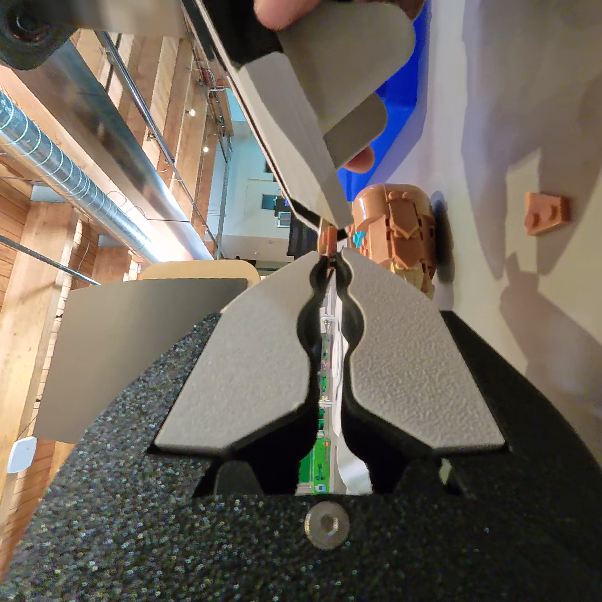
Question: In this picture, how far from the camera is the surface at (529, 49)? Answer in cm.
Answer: approx. 12.1 centimetres

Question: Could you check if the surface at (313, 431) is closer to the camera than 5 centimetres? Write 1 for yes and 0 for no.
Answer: 0

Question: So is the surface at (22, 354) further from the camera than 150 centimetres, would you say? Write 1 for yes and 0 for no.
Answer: 1

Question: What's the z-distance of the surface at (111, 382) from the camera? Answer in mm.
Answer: approx. 673 millimetres

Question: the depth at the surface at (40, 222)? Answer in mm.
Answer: approx. 3654 millimetres

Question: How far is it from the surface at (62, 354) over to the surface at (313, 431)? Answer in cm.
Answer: approx. 82.1 centimetres

